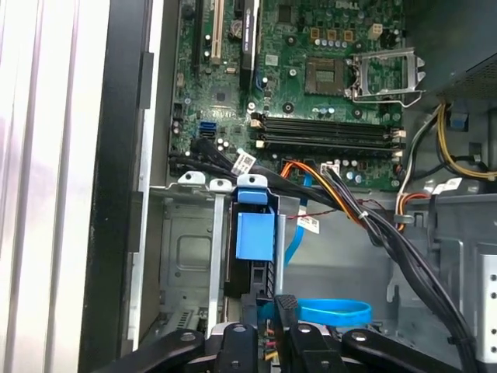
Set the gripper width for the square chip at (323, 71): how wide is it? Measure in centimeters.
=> Around 4.1cm
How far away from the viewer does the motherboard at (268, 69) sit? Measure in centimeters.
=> Around 32.8cm
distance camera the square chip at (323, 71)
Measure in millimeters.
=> Around 330mm
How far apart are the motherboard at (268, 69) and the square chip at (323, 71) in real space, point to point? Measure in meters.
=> Around 0.060m
